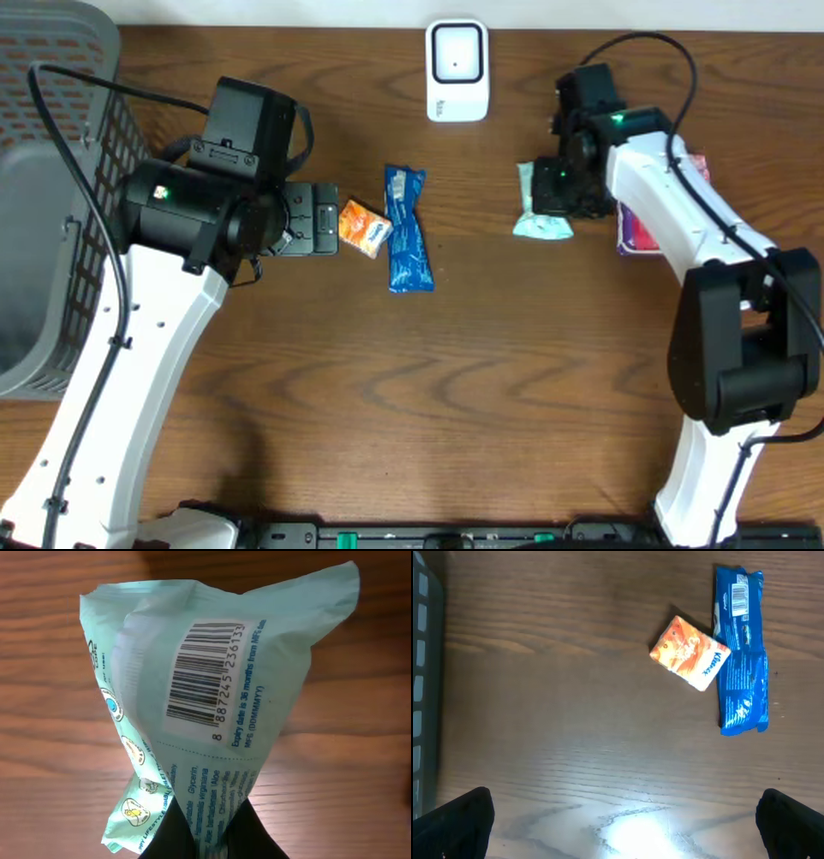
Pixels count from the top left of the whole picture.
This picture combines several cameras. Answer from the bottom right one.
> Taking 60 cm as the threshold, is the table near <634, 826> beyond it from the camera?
no
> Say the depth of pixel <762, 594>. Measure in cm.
about 29.9 cm
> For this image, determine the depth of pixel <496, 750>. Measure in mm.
about 337 mm
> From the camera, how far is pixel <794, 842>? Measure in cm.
about 7.6 cm
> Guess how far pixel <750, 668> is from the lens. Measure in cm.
about 29.2 cm
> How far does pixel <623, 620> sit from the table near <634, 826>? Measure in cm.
about 24.7 cm
